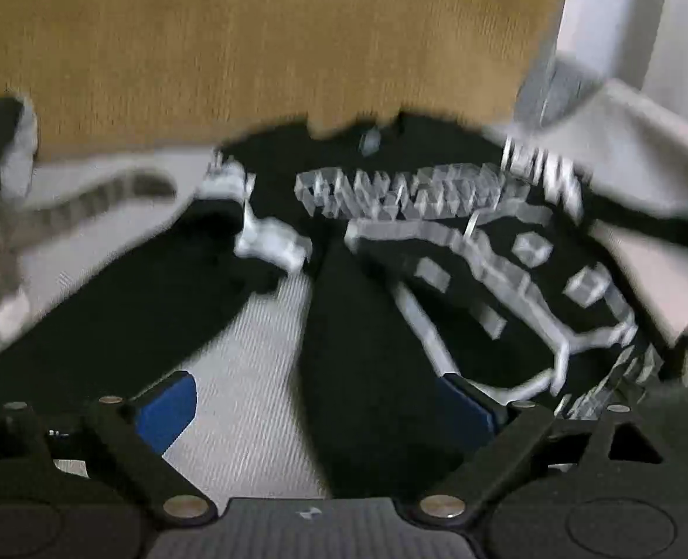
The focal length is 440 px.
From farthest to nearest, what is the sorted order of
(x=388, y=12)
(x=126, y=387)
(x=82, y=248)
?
(x=388, y=12) → (x=82, y=248) → (x=126, y=387)

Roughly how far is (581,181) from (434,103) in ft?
0.89

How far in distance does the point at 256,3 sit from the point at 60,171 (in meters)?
0.35

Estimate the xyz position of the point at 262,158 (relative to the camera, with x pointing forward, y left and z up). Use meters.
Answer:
(0.511, 0.097, 0.146)

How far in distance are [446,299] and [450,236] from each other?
0.12 m

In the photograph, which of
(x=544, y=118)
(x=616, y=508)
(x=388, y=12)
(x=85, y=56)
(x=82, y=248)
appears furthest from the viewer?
(x=544, y=118)

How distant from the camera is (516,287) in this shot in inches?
16.36

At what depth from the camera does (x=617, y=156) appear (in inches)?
25.28

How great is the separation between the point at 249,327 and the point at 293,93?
0.40 metres

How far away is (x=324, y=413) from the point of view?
0.28m

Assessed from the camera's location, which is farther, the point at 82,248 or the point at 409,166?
the point at 409,166

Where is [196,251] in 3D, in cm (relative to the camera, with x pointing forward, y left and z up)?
(36.7, 12.8, 2.4)

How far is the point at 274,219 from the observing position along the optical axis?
0.43 m

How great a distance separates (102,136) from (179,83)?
129 millimetres

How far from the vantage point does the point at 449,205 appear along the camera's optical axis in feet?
1.68

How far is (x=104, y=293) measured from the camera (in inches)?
12.29

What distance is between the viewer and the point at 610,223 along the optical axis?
20.81 inches

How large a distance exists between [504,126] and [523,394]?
0.57m

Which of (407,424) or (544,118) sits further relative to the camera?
(544,118)

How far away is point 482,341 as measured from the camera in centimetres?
34.7

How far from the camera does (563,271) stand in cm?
44.5

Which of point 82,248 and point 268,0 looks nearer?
point 82,248

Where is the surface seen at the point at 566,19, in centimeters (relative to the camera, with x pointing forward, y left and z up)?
(87.2, -57.7, 65.9)
